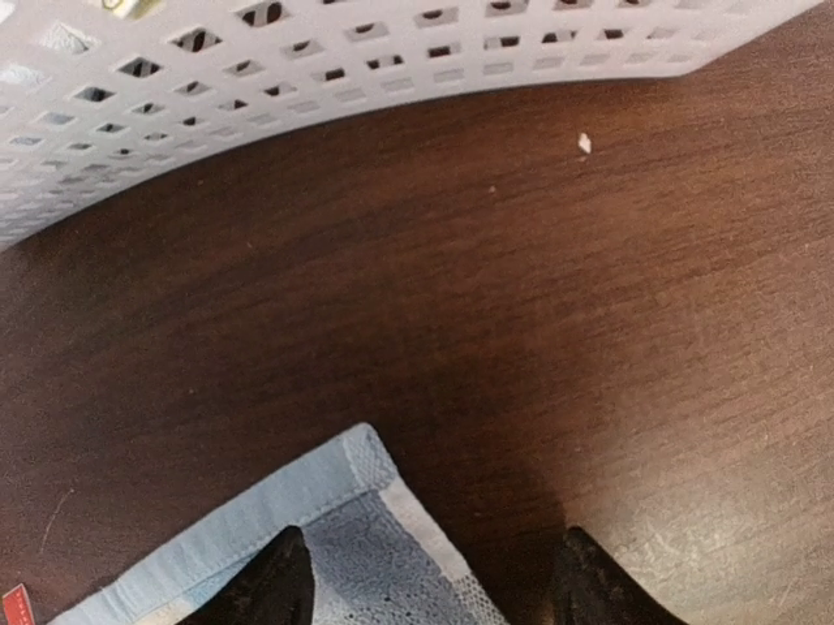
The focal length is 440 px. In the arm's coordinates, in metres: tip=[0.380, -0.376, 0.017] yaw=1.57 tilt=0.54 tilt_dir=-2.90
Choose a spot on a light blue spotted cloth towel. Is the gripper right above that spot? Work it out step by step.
Light blue spotted cloth towel: pixel (386, 567)
Spot straight below the gripper: (435, 543)
Error right in the picture ≈ -0.013 m
Error up in the picture ≈ -0.008 m
Picture right, in the arm's axes = (cos(yaw), sin(yaw)) = (cos(1.57), sin(1.57)) = (0.001, 1.000)
Picture up, in the arm's axes = (-sin(yaw), cos(yaw)) = (-1.000, 0.001)
Move = error right × picture right + error up × picture up = -0.013 × (0.001, 1.000) + (-0.008) × (-1.000, 0.001) = (0.008, -0.013) m
Target = tip + move = (0.380, -0.376) + (0.008, -0.013) = (0.388, -0.389) m
Distance to move = √(0.008² + (-0.013)²) = 0.015 m
Lined up (within 0.02 m)? 0.015 < 0.02, so yes
